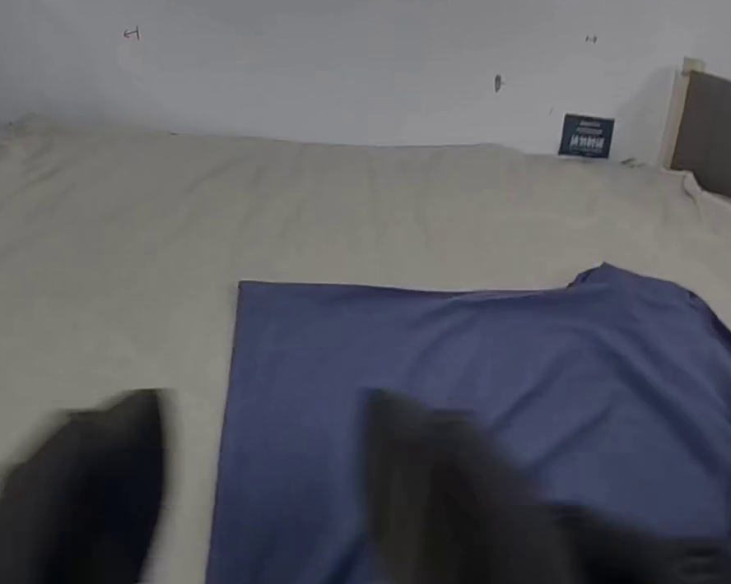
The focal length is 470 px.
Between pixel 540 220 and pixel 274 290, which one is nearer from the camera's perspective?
pixel 274 290

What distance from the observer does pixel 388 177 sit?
0.91 m

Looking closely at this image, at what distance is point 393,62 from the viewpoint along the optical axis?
1069mm

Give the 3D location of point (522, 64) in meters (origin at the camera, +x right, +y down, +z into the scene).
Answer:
(0.437, -0.566, 1.096)

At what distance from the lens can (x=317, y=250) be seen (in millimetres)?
635

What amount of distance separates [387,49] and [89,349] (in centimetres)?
97.8

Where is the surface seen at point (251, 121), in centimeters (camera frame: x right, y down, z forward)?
(-28.9, -43.9, 112.1)

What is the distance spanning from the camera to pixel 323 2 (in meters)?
0.97

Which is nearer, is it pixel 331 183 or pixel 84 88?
pixel 331 183

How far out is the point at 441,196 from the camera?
2.810 ft

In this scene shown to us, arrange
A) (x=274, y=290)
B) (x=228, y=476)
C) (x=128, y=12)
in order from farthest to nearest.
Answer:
(x=128, y=12)
(x=274, y=290)
(x=228, y=476)

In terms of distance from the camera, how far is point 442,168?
3.241ft

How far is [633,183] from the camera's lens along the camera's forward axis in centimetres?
103.7

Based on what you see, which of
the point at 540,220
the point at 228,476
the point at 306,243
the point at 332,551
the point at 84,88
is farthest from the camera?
the point at 84,88

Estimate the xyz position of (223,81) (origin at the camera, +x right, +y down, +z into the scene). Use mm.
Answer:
(-351, -532, 1055)

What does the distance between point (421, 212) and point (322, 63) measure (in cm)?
54.4

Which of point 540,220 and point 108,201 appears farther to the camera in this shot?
point 540,220

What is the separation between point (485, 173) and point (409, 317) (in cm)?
58.1

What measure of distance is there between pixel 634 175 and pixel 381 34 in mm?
755

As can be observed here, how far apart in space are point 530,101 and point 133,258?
107.0 cm

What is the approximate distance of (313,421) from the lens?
40.0 centimetres

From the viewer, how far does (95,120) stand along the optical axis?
1.07 metres

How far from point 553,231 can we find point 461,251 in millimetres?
208
